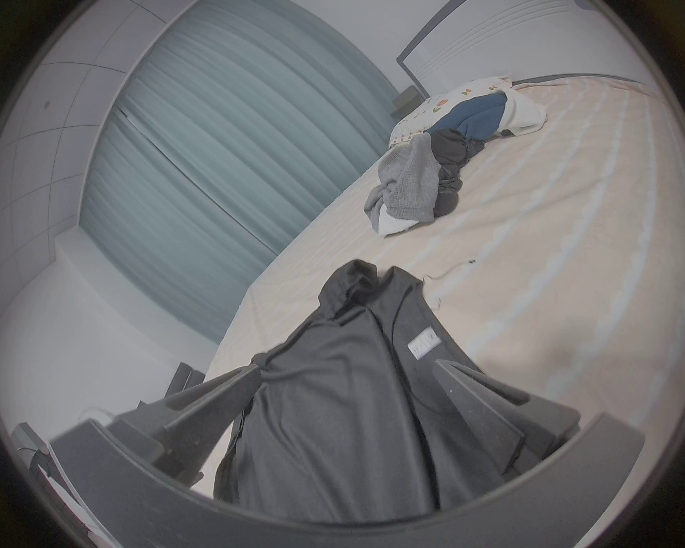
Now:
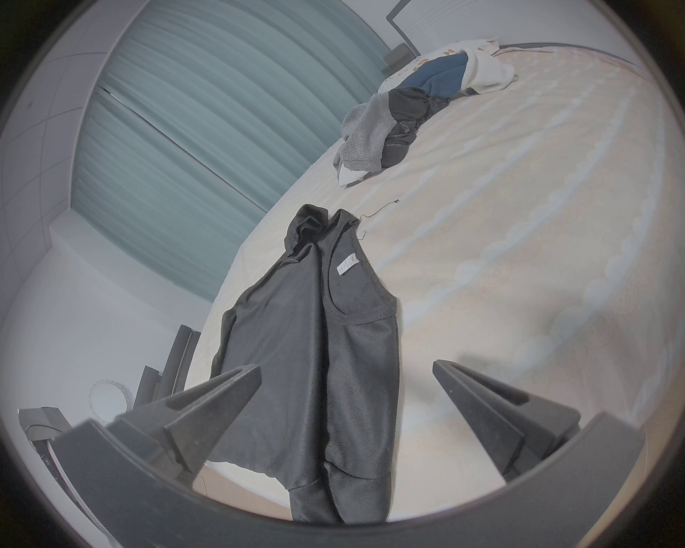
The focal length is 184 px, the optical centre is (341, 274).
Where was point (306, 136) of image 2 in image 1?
[320, 178]
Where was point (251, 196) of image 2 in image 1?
[263, 237]
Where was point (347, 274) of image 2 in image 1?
[428, 358]
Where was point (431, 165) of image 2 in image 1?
[500, 218]
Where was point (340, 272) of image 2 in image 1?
[417, 354]
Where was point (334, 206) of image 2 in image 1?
[378, 260]
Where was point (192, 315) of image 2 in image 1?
[193, 353]
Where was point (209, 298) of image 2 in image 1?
[213, 338]
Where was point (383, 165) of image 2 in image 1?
[435, 214]
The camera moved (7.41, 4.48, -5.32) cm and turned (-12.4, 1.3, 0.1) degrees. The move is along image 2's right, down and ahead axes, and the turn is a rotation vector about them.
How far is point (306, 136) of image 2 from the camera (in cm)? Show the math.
Same point in image 1: (320, 178)
Lens distortion: too large to triangulate
Depth by eye ≈ 121.0 cm
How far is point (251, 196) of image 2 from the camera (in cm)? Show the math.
Same point in image 1: (263, 237)
Lens distortion: too large to triangulate
Depth by eye ≈ 145.3 cm
